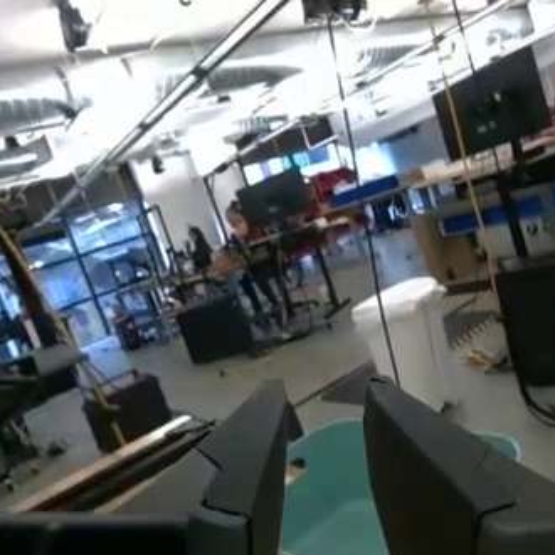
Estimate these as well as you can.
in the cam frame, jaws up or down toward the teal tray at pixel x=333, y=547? Move down in the image.
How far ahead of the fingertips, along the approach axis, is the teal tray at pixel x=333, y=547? Still 25.9cm.
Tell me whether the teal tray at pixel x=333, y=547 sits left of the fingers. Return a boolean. false
